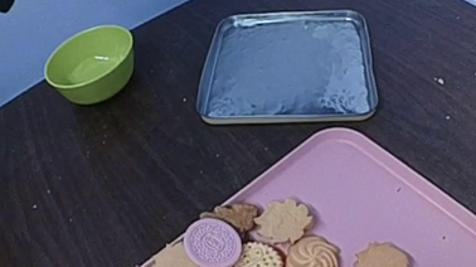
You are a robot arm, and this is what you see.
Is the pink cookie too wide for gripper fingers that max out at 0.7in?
Yes.
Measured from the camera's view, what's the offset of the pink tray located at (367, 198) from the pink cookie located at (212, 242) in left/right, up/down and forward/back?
Right by 4.9in; up by 1.1in; forward by 1.8in.
